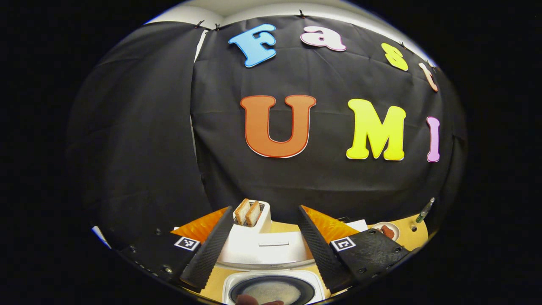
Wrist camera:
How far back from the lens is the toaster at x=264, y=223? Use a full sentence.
From the viewpoint of this photo, the toaster at x=264, y=223 is 34.6 cm away.

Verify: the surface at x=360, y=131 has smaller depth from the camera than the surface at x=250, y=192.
yes

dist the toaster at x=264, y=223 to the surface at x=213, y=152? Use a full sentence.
The vector from the toaster at x=264, y=223 to the surface at x=213, y=152 has a length of 40.1 cm.

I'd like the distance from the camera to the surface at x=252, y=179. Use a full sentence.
The surface at x=252, y=179 appears at a camera distance of 55.9 cm.

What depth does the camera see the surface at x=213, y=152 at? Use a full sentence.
The surface at x=213, y=152 appears at a camera distance of 56.6 cm.

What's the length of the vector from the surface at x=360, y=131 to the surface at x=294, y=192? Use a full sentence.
The 3D distance between the surface at x=360, y=131 and the surface at x=294, y=192 comes to 38.9 cm.

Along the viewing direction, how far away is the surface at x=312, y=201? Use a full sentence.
Judging by eye, the surface at x=312, y=201 is 52.1 cm from the camera.

